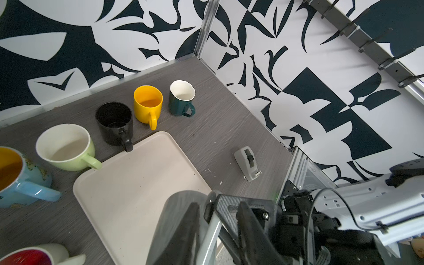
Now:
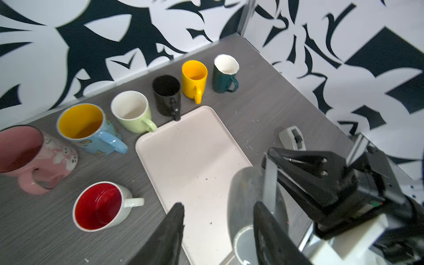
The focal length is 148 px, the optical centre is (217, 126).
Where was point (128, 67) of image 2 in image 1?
[63, 88]
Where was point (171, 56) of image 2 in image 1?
[121, 75]
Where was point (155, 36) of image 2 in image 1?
[99, 55]
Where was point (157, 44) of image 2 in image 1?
[102, 64]
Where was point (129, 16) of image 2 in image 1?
[64, 34]
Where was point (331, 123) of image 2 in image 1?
[276, 139]
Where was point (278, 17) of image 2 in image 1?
[230, 46]
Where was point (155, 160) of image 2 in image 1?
[101, 200]
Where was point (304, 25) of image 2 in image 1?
[251, 56]
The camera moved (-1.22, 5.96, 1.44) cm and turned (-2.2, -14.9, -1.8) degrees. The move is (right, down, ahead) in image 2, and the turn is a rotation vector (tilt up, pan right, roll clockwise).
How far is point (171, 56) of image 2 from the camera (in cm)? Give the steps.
In image 1: (121, 75)
Lens distortion: small, but non-square pixels can throw off triangulation
Depth by eye ~ 62.3 cm
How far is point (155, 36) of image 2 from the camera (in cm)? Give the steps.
In image 1: (99, 55)
Lens distortion: small, but non-square pixels can throw off triangulation
Depth by eye ~ 51.5 cm
